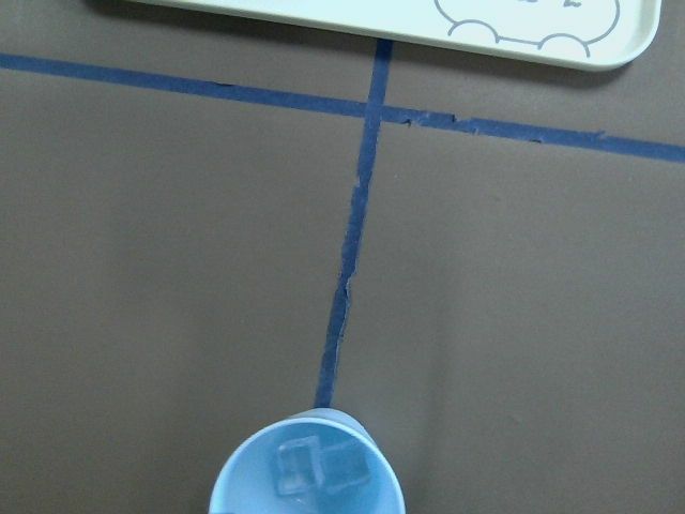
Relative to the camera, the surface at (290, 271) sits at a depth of 0.29 metres.
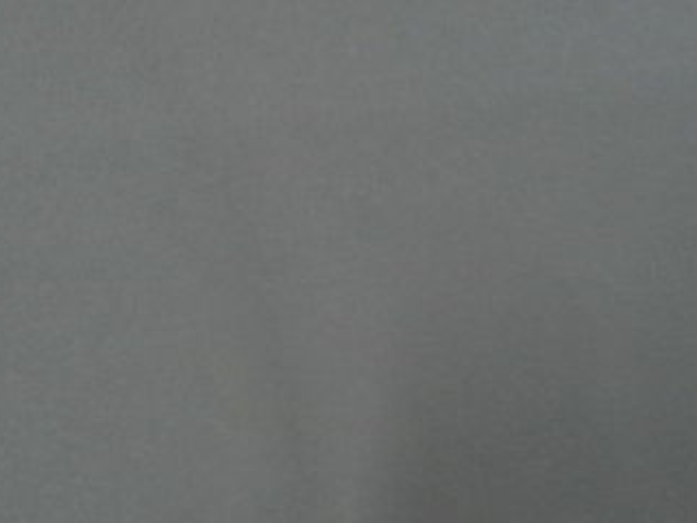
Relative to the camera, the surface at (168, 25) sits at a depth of 0.16 metres.
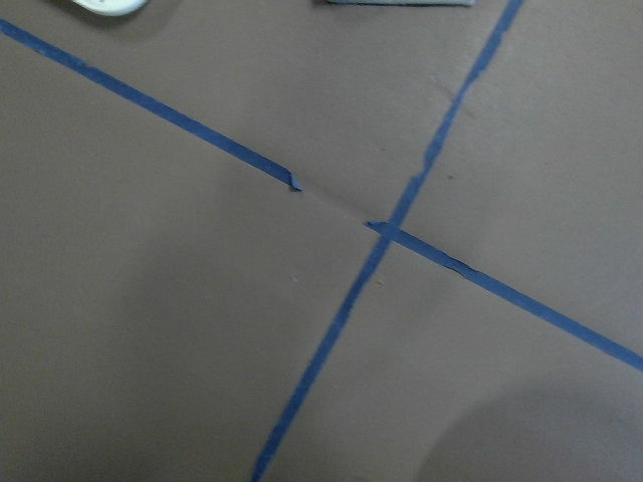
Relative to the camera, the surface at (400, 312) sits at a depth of 0.34 metres.
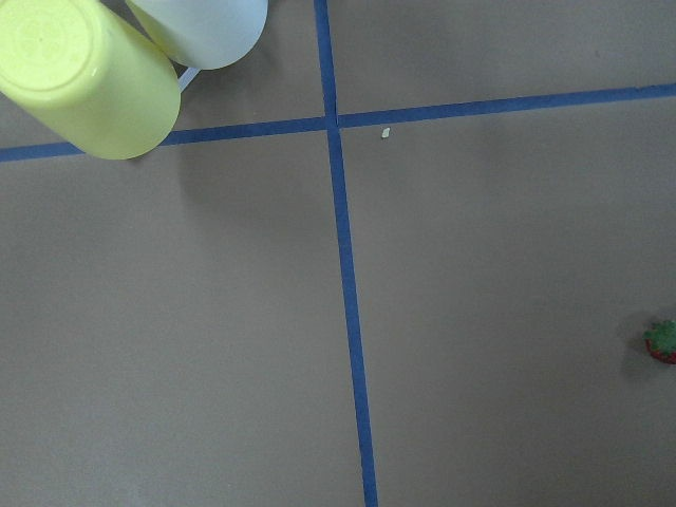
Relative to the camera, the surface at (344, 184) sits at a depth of 0.37 metres.
